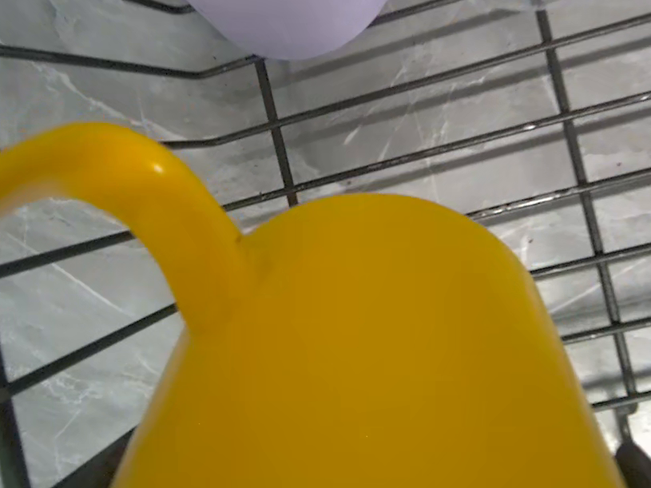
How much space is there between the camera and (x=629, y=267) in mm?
211

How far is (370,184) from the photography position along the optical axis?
226 mm

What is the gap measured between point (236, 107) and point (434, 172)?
90 millimetres

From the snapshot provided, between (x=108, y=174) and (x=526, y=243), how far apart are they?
0.184 meters

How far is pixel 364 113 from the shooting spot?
0.224 meters

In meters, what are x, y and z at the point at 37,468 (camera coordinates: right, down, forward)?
(-0.130, 0.093, 0.275)

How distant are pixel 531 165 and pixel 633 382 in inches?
3.67

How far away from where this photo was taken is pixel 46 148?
6.8 cm

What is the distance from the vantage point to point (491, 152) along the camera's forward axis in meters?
0.215

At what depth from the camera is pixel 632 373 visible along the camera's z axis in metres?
0.216

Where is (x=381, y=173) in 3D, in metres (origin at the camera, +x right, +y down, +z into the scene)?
(0.024, -0.029, 0.225)

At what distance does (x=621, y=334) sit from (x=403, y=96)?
0.421 ft

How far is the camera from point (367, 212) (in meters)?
0.102

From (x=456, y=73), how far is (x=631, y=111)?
0.240ft

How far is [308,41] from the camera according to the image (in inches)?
7.17

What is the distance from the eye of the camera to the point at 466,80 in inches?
8.40

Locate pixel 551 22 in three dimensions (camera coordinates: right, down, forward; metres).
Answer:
(0.093, -0.085, 0.204)

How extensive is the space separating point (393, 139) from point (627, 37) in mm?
104
